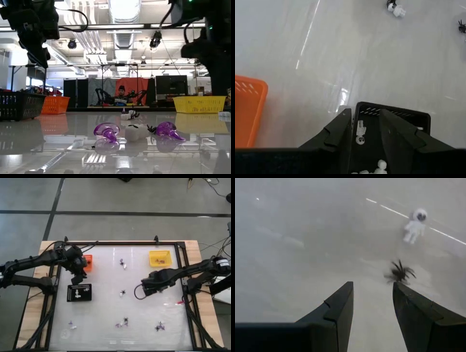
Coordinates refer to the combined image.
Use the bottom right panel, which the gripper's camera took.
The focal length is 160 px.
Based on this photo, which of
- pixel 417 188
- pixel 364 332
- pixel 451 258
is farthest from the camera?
pixel 364 332

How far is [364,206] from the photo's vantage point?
0.157 metres

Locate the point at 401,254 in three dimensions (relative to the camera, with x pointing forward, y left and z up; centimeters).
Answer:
(17.2, -5.8, 1.2)

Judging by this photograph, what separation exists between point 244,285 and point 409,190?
8.00 inches

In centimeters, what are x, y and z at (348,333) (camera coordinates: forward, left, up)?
(8.5, 0.1, -3.7)

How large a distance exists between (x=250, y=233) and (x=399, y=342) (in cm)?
22.1

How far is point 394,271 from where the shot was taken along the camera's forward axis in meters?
0.178

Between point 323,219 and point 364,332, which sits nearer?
point 323,219

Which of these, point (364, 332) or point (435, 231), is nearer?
point (435, 231)

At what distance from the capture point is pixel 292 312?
191 mm

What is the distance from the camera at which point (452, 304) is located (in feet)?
0.630

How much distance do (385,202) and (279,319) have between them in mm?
179

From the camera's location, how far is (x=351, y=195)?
0.154 m

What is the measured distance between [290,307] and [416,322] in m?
0.156

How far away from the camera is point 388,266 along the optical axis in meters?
0.176

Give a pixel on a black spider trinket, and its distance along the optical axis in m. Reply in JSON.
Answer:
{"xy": [400, 272], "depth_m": 0.178}

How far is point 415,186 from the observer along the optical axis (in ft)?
0.499

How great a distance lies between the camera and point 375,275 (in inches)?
7.04
